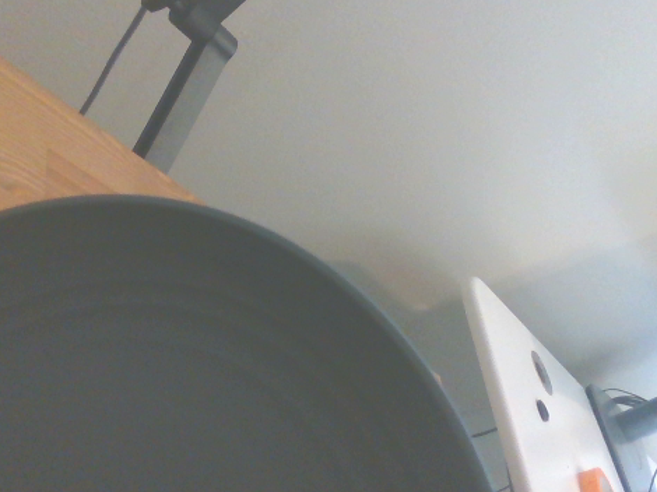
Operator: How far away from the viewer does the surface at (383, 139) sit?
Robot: 102.5cm.
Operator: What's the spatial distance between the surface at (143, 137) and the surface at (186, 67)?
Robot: 6.2cm.
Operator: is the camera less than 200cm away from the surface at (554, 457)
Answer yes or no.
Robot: Yes.
